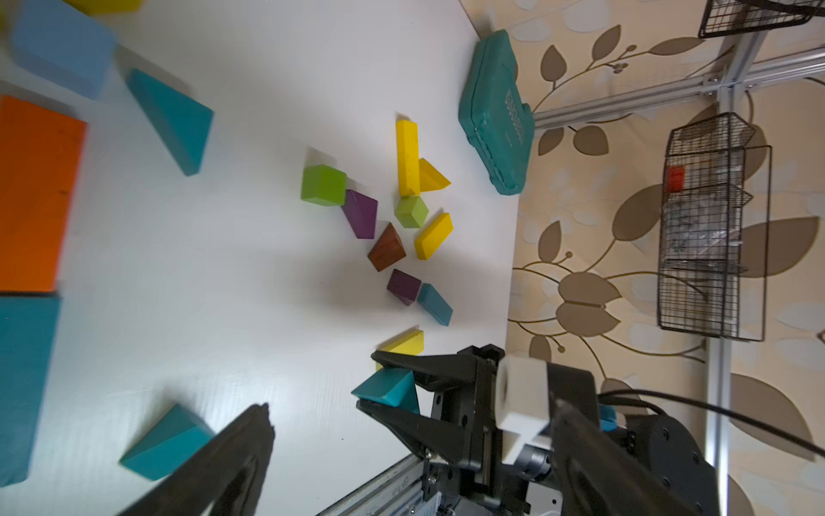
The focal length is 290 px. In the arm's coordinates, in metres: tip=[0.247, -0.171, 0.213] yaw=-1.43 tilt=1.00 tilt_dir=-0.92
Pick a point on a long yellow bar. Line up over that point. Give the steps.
Long yellow bar: at (407, 157)
Spot straight below the gripper: (195, 322)
Gap right in the picture ≈ 0.231 m
Gap up in the picture ≈ 0.159 m
Picture right, in the arm's axes = (cos(yaw), sin(yaw)) = (cos(-1.43), sin(-1.43)) = (0.140, -0.990)
Picture up, in the arm's axes = (-sin(yaw), cos(yaw)) = (0.990, 0.140)
Move = gap right × picture right + gap up × picture up = 0.231 × (0.140, -0.990) + 0.159 × (0.990, 0.140) = (0.190, -0.206) m
Target = tip + move = (0.247, -0.171) + (0.190, -0.206) = (0.437, -0.377) m
Distance to move = √(0.190² + (-0.206)²) = 0.280 m
Already lined up (within 0.02 m)? 0.280 ≥ 0.02, so no
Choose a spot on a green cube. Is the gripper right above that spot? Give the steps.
Green cube: at (323, 186)
Spot straight below the gripper: (195, 322)
Gap right in the picture ≈ 0.089 m
Gap up in the picture ≈ 0.102 m
Picture right, in the arm's axes = (cos(yaw), sin(yaw)) = (cos(-1.43), sin(-1.43)) = (0.140, -0.990)
Picture up, in the arm's axes = (-sin(yaw), cos(yaw)) = (0.990, 0.140)
Move = gap right × picture right + gap up × picture up = 0.089 × (0.140, -0.990) + 0.102 × (0.990, 0.140) = (0.113, -0.074) m
Target = tip + move = (0.247, -0.171) + (0.113, -0.074) = (0.360, -0.245) m
Distance to move = √(0.113² + (-0.074)²) = 0.135 m
Lined up (within 0.02 m)? 0.135 ≥ 0.02, so no
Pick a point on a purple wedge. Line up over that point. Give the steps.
Purple wedge: at (361, 215)
Spot straight below the gripper: (195, 322)
Gap right in the picture ≈ 0.140 m
Gap up in the picture ≈ 0.081 m
Picture right, in the arm's axes = (cos(yaw), sin(yaw)) = (cos(-1.43), sin(-1.43)) = (0.140, -0.990)
Picture up, in the arm's axes = (-sin(yaw), cos(yaw)) = (0.990, 0.140)
Move = gap right × picture right + gap up × picture up = 0.140 × (0.140, -0.990) + 0.081 × (0.990, 0.140) = (0.100, -0.127) m
Target = tip + move = (0.247, -0.171) + (0.100, -0.127) = (0.347, -0.298) m
Distance to move = √(0.100² + (-0.127)²) = 0.162 m
Already lined up (within 0.02 m)? 0.162 ≥ 0.02, so no
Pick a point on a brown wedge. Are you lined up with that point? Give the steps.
Brown wedge: at (387, 248)
Spot straight below the gripper: (195, 322)
Gap right in the picture ≈ 0.192 m
Gap up in the picture ≈ 0.048 m
Picture right, in the arm's axes = (cos(yaw), sin(yaw)) = (cos(-1.43), sin(-1.43)) = (0.140, -0.990)
Picture up, in the arm's axes = (-sin(yaw), cos(yaw)) = (0.990, 0.140)
Move = gap right × picture right + gap up × picture up = 0.192 × (0.140, -0.990) + 0.048 × (0.990, 0.140) = (0.074, -0.183) m
Target = tip + move = (0.247, -0.171) + (0.074, -0.183) = (0.321, -0.354) m
Distance to move = √(0.074² + (-0.183)²) = 0.197 m
Lined up (within 0.02 m)? 0.197 ≥ 0.02, so no
